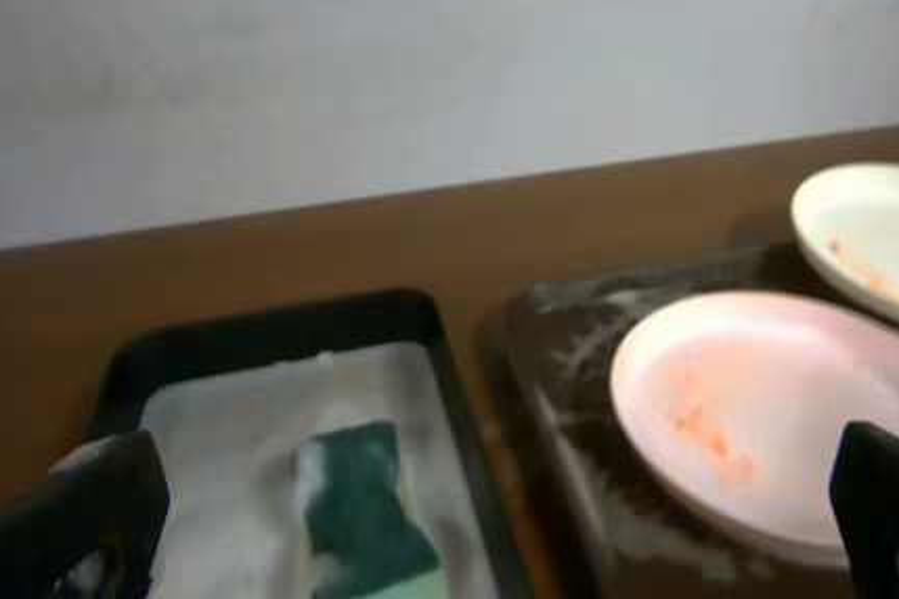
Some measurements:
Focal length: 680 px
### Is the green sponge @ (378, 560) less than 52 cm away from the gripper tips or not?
yes

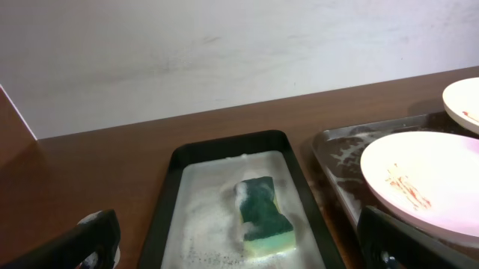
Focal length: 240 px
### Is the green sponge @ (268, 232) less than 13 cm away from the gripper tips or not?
no

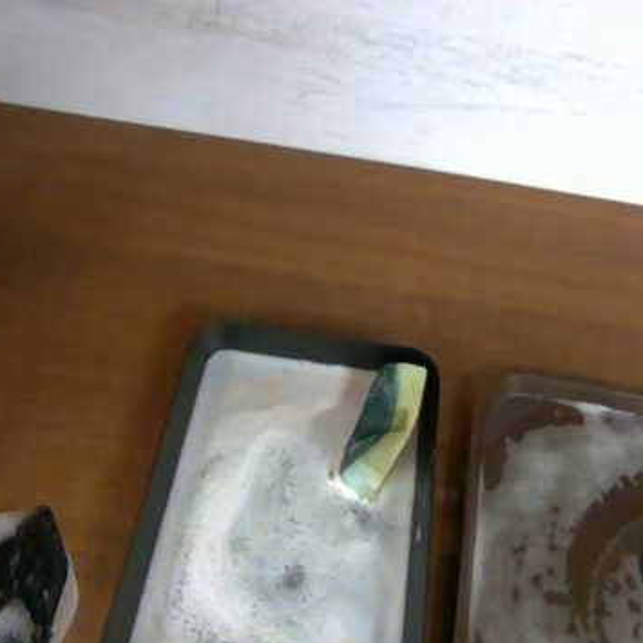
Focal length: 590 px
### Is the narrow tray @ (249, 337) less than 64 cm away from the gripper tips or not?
yes

